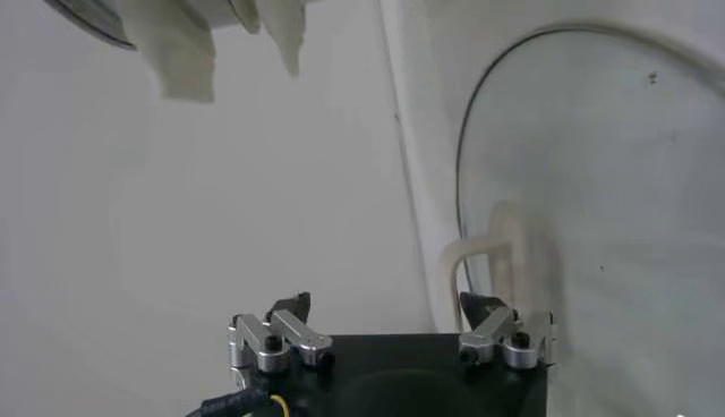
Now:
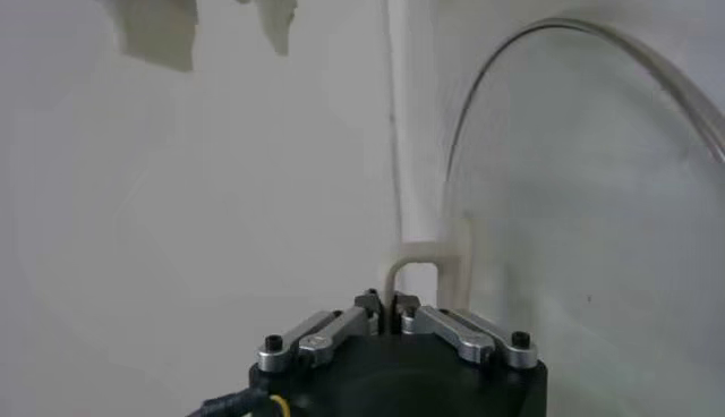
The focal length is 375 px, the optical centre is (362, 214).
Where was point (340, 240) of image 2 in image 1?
[358, 240]
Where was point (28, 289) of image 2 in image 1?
[72, 316]
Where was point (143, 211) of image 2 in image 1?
[169, 231]
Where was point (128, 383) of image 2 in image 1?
[172, 396]
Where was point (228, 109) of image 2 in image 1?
[239, 126]
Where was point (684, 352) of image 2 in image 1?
[690, 310]
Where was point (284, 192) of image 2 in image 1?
[301, 199]
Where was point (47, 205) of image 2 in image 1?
[80, 235]
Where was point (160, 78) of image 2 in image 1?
[173, 104]
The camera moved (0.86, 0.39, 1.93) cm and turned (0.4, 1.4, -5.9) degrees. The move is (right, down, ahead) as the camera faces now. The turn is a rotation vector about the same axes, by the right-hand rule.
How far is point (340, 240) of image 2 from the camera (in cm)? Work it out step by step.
Match in image 1: (358, 240)
Lens distortion: small
With the camera's turn undone = (358, 240) rotated by (-0.4, -1.4, 5.9) degrees = (346, 242)
Parallax in x = 346 - 340 = 6 px, too small to triangulate
Estimated depth ~ 56.1 cm
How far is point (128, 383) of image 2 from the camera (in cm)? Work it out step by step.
Match in image 1: (172, 396)
Lens distortion: small
With the camera's turn undone = (172, 396) rotated by (-0.4, -1.4, 5.9) degrees = (141, 380)
Parallax in x = 141 - 128 = 13 px
Pixels from centre = 141 - 362 = -221 px
Depth = (focal length * move right - pixels from centre * move ahead) / parallax = (375 * 0.86 - (-221) * 1.93) / 13 = (322.5 - (-426.53)) / 13 = 749.03 / 13 = 57.6 cm
